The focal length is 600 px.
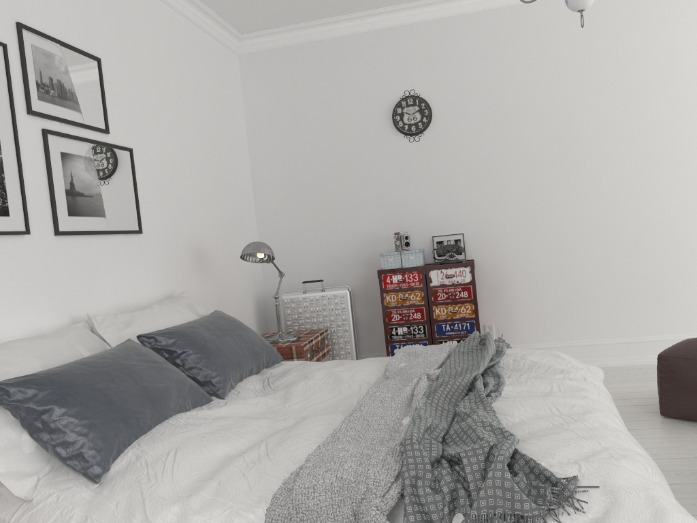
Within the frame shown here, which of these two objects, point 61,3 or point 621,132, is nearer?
point 61,3

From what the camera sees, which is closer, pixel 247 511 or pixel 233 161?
pixel 247 511

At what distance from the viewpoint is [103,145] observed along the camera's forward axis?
3.16 meters

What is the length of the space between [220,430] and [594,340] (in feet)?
11.5

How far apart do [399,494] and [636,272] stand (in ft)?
12.4

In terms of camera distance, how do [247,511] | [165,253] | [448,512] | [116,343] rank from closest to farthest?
[448,512]
[247,511]
[116,343]
[165,253]

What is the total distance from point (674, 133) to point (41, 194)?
4.30 meters

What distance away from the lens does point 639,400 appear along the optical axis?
150 inches

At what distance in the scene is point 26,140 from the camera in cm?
263

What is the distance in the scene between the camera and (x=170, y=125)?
12.9ft

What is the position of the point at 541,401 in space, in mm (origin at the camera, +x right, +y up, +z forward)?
(704, -510, 2202)

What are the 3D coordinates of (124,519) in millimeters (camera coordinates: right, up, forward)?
(-634, -728, 1706)

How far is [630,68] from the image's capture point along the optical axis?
459cm

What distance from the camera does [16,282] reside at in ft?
8.20

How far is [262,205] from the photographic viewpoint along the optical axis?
5.26 meters

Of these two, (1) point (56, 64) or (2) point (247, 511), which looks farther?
(1) point (56, 64)

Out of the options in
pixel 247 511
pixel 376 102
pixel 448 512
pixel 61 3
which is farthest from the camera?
pixel 376 102

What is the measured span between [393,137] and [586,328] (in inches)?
85.7

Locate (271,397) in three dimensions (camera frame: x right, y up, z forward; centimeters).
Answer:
(-34, -61, 271)

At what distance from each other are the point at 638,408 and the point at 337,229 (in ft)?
8.65

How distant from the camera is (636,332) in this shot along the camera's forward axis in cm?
469

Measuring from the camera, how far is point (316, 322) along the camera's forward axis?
4.91 metres

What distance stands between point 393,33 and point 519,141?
135cm
